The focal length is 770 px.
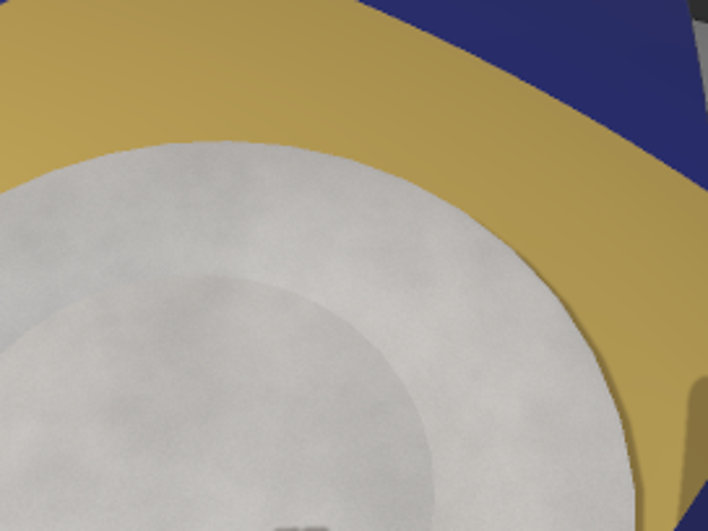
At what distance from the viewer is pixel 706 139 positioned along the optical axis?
0.312 meters

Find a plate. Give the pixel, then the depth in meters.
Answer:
[199, 409], 0.209 meters

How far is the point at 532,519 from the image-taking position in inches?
7.28

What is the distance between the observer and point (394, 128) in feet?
0.983

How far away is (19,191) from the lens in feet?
0.817

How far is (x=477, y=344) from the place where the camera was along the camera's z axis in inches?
8.66

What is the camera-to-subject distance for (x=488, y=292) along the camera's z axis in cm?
23.0
